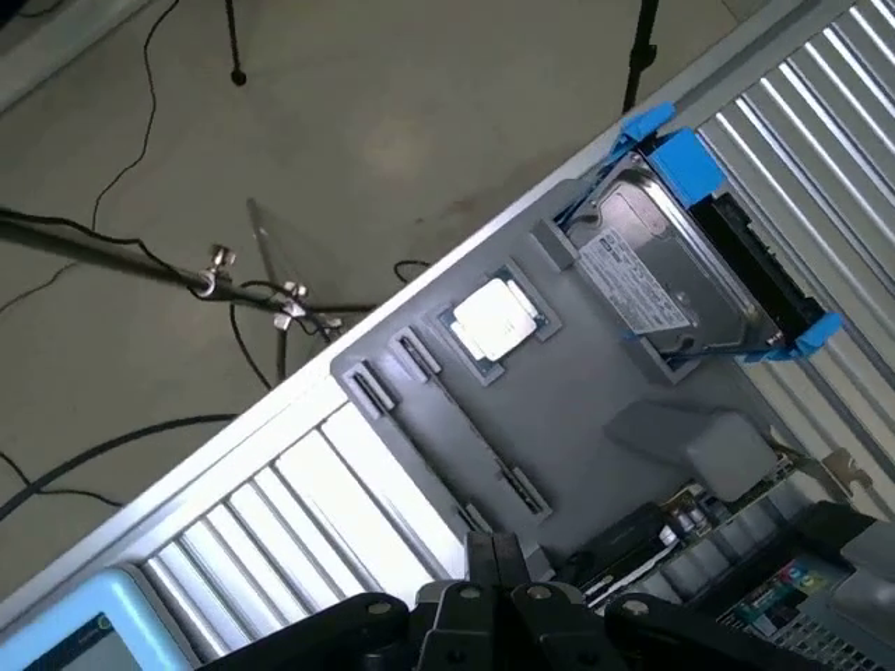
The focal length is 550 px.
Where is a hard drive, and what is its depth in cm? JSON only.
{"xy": [657, 267], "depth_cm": 25.1}
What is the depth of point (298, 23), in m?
1.277
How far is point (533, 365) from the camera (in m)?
0.357
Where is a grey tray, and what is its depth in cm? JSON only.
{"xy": [588, 406], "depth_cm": 35.6}
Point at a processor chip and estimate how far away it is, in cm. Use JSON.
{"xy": [492, 319], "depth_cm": 34.5}
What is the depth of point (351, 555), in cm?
36.5
